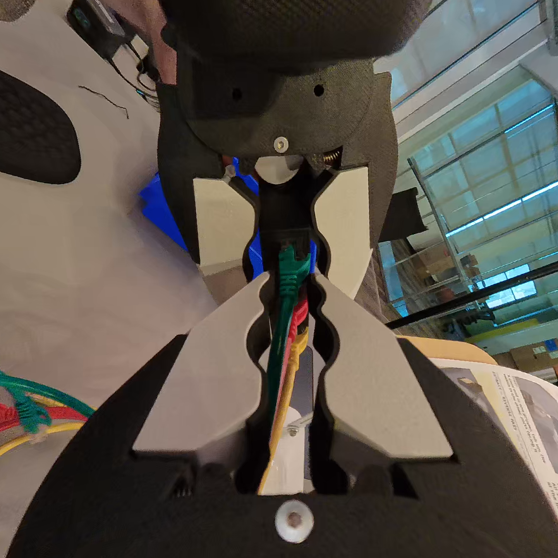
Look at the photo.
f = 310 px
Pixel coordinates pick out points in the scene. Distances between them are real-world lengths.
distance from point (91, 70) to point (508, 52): 550.1 cm.
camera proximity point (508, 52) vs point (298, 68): Point (298, 68).
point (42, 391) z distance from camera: 22.2 cm.
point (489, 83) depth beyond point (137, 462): 416.5 cm.
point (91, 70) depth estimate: 52.4 cm.
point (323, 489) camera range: 42.8 cm.
